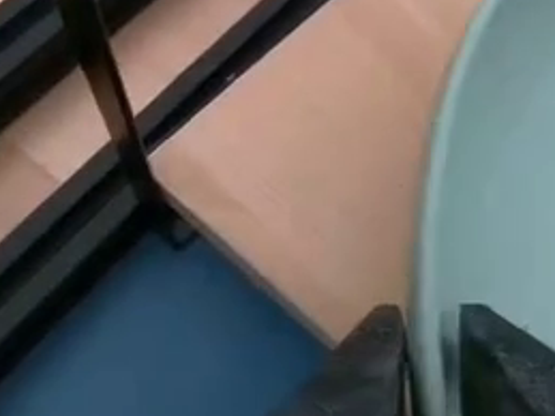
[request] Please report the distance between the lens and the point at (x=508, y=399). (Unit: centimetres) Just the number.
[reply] 7.4
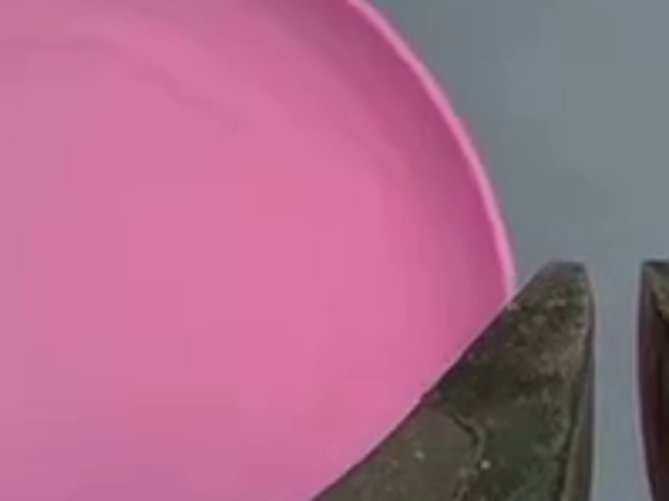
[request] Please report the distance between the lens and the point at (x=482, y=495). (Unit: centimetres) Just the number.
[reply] 6.3
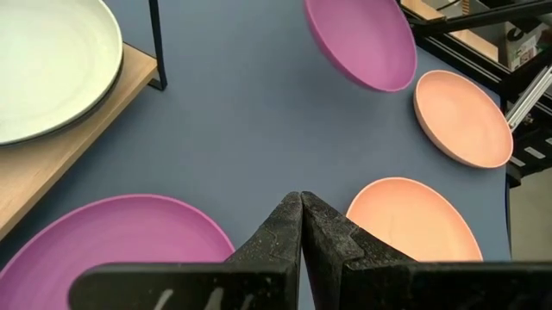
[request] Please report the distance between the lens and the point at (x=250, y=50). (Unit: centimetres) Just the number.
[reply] 42.5
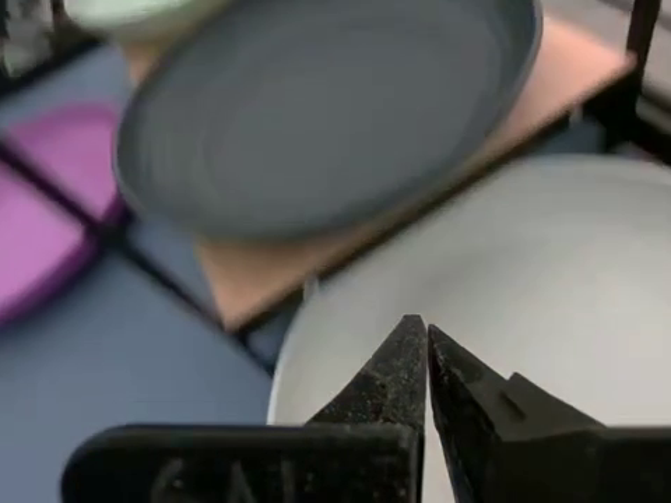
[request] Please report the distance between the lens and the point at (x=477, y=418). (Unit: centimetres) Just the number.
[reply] 6.4
